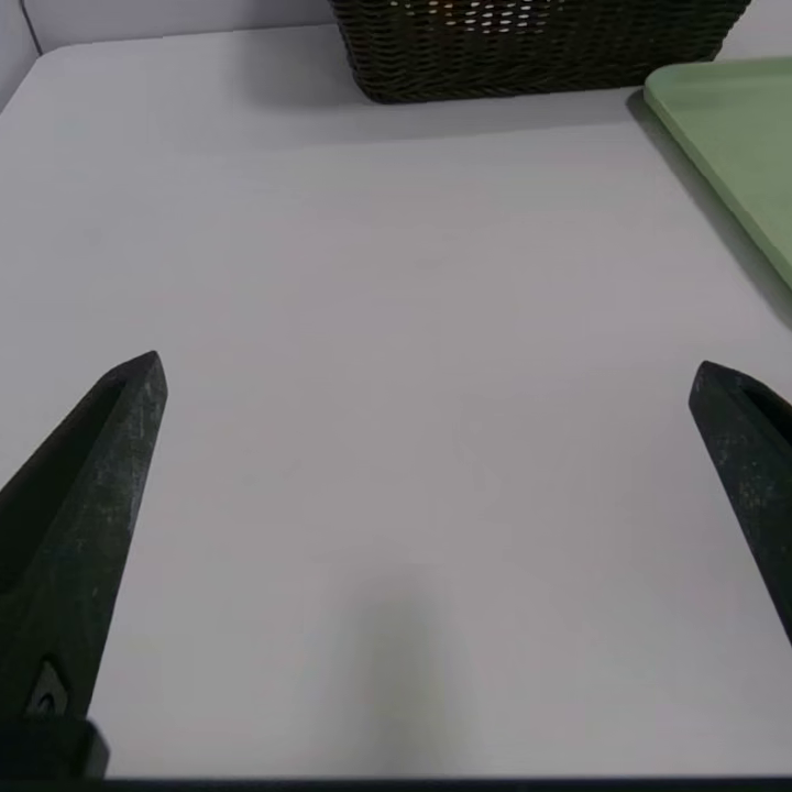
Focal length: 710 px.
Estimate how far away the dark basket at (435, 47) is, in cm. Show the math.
True span ≈ 23.5 cm
Edges: (348, 51), (717, 51)
Span in the image = 717 - 348 = 369 px
Distance = focal length · true span / span in the image = 710 · 23.5 / 369 = 45.2 cm
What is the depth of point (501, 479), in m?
0.25
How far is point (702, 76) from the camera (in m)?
0.44
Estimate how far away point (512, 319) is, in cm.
30.5
